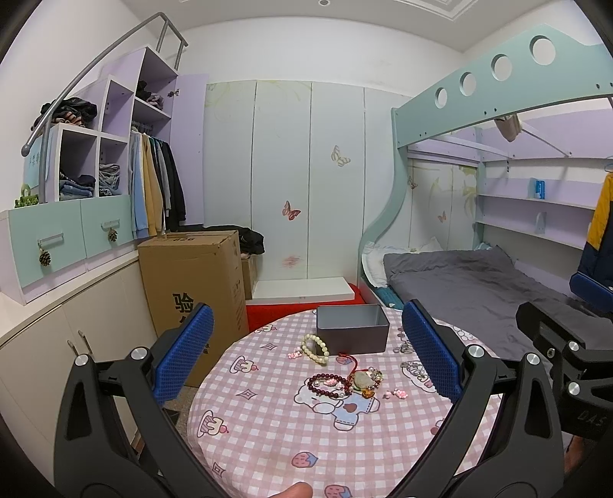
Operator: From the camera, how far is the pink checked cloth located at (x=306, y=433)? [centimetres]
Robot: 24.2cm, roughly.
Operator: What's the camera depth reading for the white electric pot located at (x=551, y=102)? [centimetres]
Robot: I'd need a view that shows the white electric pot, and this one doesn't.
Operator: Locate the grey blanket and estimate the distance from the camera (centimetres).
Robot: (x=478, y=283), 111.5cm
Operator: At which pixel can you see the open grey box, and how far away, in centimetres?
Robot: (x=352, y=329), 41.5cm
Operator: Tell me the distance from the viewpoint to pixel (x=430, y=267). [centimetres]
Robot: 138.7cm.
Operator: Checking: how far is pixel (x=423, y=214) from my camera right now? [centimetres]
Robot: Depth: 171.3cm.
Operator: The cardboard box located at (x=195, y=276) or pixel (x=262, y=360), which one's closer?
Robot: Pixel (x=262, y=360) is the nearer one.
